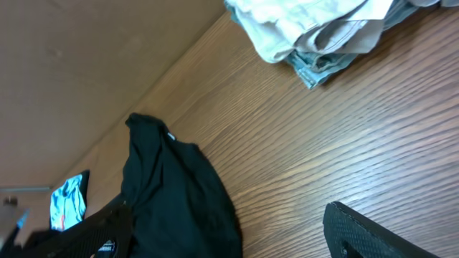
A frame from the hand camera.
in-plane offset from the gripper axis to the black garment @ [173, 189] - left 4.4 inches / down 9.3 inches
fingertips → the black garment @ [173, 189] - 15.8 inches
